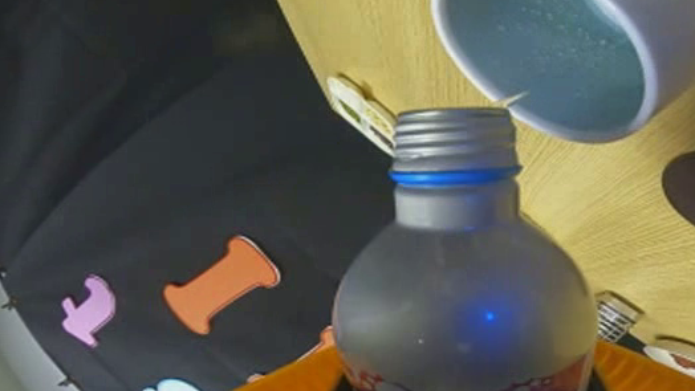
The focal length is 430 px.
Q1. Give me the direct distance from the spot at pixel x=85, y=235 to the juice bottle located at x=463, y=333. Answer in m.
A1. 0.825 meters

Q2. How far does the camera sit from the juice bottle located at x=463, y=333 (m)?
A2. 0.081 meters

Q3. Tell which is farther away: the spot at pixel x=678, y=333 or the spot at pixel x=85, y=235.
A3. The spot at pixel x=85, y=235

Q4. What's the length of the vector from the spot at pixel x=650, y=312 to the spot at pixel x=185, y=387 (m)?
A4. 0.738 meters

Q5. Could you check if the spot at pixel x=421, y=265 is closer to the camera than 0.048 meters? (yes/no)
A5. No

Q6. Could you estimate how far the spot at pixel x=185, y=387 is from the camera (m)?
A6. 0.678 meters

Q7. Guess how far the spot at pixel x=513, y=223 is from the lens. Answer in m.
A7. 0.093 meters

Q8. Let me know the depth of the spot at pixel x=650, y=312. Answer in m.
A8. 0.330 meters

